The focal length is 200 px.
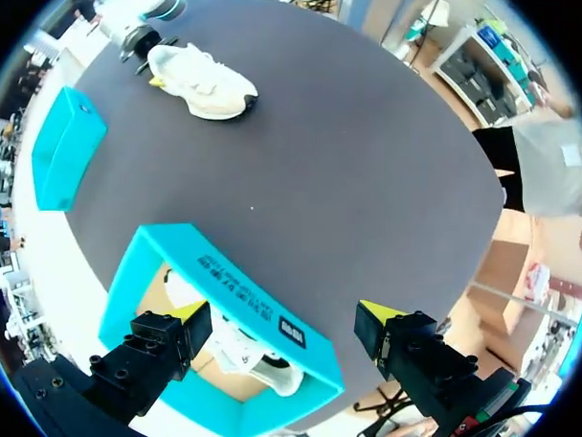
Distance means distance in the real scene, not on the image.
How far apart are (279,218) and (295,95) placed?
9.74 inches

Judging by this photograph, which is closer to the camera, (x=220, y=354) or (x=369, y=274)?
(x=220, y=354)

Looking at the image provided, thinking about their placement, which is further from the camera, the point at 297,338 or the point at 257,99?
the point at 257,99

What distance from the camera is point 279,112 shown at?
349 mm

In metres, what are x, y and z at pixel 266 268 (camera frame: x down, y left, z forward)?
(0.089, 0.043, 0.349)

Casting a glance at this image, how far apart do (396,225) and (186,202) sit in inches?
15.88

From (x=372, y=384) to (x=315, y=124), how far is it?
2.035ft

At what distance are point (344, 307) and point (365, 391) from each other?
29.3 cm

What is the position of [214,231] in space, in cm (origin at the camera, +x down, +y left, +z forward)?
(2.3, 13.7, 34.8)

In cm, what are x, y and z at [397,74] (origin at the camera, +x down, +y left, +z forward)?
(-35.7, -26.5, 35.3)

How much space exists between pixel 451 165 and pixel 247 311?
51.5 centimetres

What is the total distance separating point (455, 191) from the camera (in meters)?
0.354

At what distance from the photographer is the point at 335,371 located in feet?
0.815

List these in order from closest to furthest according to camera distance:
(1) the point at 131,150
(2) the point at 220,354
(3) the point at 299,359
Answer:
(3) the point at 299,359, (2) the point at 220,354, (1) the point at 131,150

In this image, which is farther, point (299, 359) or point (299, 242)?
point (299, 242)

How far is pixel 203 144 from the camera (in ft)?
1.139

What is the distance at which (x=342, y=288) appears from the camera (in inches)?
13.80

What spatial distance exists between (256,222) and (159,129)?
0.306m

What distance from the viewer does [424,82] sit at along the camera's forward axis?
354mm

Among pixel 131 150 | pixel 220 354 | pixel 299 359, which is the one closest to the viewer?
pixel 299 359

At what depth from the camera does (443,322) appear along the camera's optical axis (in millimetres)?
359

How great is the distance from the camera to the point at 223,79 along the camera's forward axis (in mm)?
271

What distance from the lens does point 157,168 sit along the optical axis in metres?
0.346
